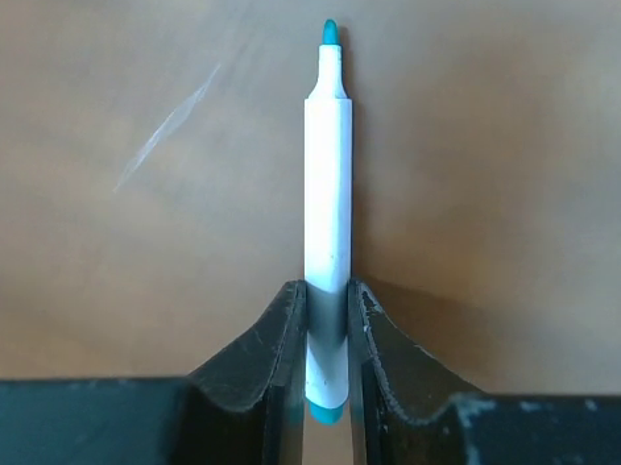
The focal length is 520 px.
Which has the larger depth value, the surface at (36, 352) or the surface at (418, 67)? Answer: the surface at (36, 352)
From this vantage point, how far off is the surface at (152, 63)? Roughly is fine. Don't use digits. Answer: fifteen centimetres
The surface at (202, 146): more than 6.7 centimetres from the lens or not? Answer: yes
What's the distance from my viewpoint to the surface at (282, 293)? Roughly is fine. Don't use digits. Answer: fourteen centimetres
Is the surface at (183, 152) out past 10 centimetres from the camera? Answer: yes
